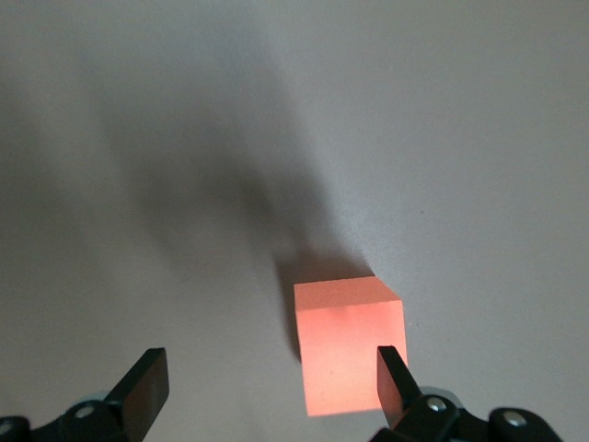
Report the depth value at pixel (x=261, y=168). 24.2 cm from the camera.
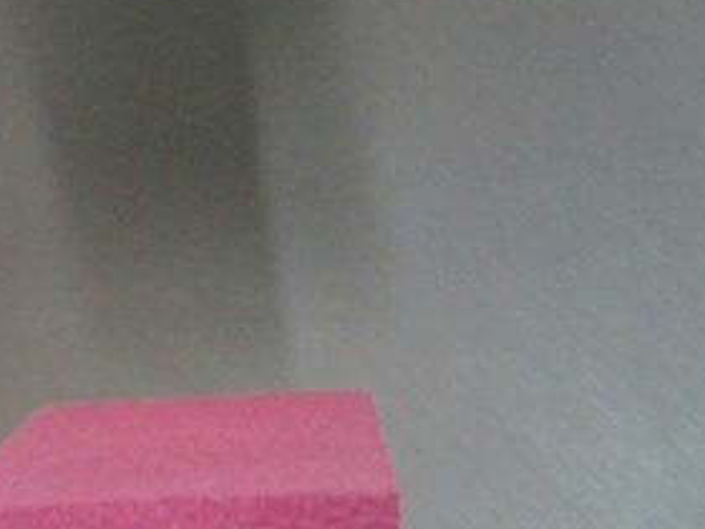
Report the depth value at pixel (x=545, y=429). 32.3 cm from the camera.
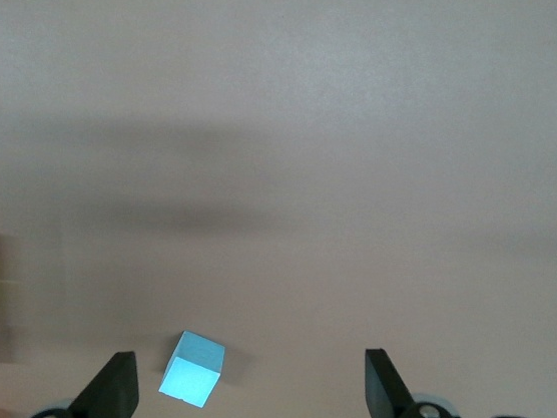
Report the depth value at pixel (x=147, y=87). 44.3 cm from the camera.
